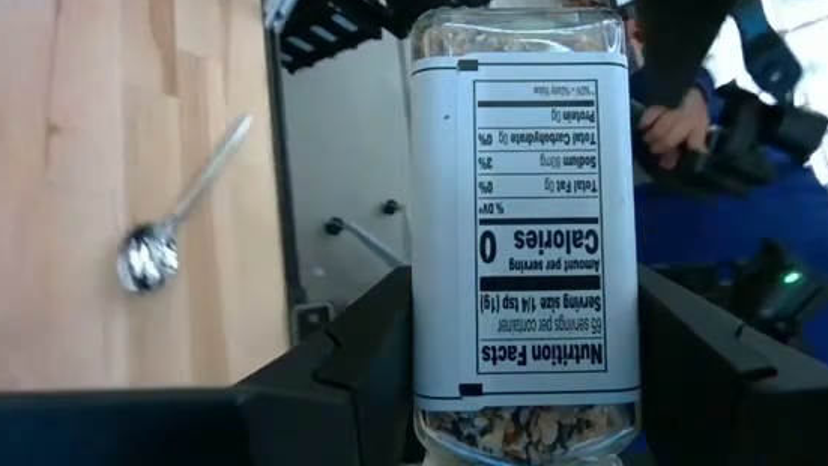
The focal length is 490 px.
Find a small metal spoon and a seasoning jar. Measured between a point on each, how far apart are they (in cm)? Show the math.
Small metal spoon: at (146, 262), depth ≈ 32.5 cm
Seasoning jar: at (523, 235), depth ≈ 8.6 cm
Offset across the image ≈ 23.0 cm
Depth offset = 32.5 - 8.6 = 23.9 cm
Total distance = sqrt(offset across the image^2 + depth offset^2) = sqrt(23.0^2 + 23.9^2) = 33.2 cm
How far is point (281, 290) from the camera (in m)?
0.45
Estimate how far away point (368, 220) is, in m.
1.99
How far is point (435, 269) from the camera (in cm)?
8.6
